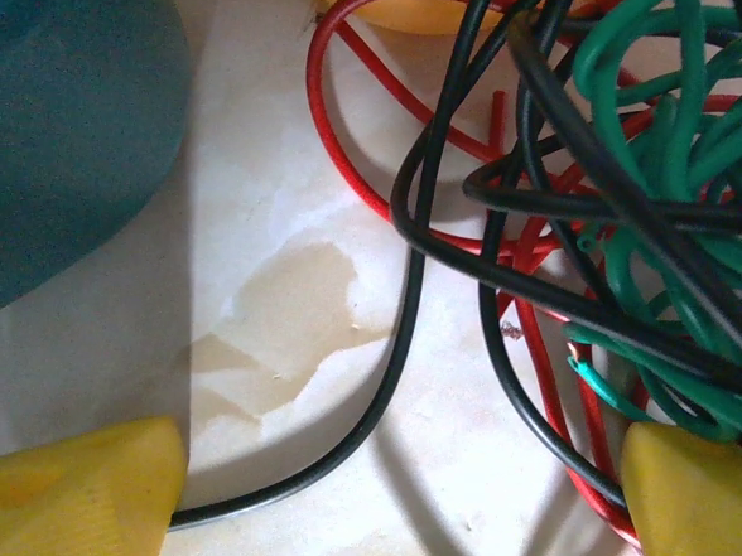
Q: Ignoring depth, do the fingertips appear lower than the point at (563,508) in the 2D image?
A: No.
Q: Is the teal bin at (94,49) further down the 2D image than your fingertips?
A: No.
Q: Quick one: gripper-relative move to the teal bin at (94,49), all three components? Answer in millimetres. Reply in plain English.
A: The arm brings its fingertips to the teal bin at (94,49) by translating the gripper 35 mm to the left, 69 mm up and 9 mm back.
